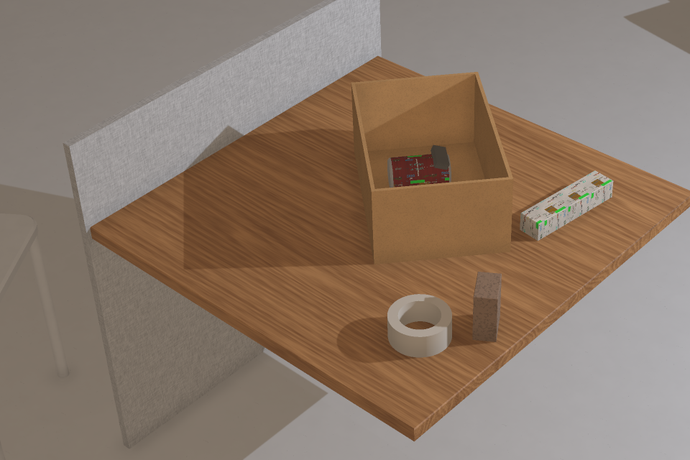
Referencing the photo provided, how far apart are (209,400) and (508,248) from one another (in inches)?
37.28

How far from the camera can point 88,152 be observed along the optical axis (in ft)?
8.622

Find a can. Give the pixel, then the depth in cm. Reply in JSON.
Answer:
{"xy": [415, 171], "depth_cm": 272.1}

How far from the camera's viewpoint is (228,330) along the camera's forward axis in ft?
10.460

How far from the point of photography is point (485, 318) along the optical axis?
2.369 m

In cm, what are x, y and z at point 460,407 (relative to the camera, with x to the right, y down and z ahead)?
(26.5, 40.9, 314.8)

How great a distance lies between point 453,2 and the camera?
15.347ft

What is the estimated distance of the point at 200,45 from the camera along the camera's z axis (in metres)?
4.516

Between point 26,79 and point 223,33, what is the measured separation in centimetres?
66.3

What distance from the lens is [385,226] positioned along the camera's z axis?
8.305 feet

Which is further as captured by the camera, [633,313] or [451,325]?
[633,313]

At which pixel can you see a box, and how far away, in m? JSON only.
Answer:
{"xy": [486, 306], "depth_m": 2.352}

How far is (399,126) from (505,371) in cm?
72.5

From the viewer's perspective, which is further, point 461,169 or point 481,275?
point 461,169

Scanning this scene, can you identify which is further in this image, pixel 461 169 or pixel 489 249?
pixel 461 169

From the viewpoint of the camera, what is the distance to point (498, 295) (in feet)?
7.713

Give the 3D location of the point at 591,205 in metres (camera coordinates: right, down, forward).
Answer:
(0.484, -0.047, 2.685)

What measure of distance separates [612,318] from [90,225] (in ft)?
4.449

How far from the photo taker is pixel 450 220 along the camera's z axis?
99.85 inches
